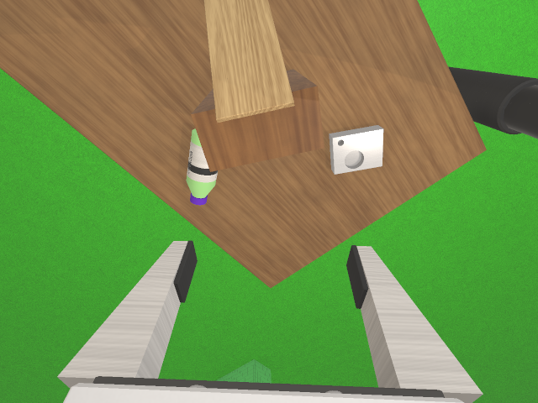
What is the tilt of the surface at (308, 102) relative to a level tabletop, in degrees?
0 degrees

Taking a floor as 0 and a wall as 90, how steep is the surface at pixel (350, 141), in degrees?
0 degrees

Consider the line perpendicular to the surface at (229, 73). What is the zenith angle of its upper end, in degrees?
54 degrees

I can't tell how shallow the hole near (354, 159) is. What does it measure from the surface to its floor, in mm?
12 millimetres

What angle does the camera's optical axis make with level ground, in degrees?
60 degrees

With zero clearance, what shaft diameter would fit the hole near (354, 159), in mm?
34 millimetres

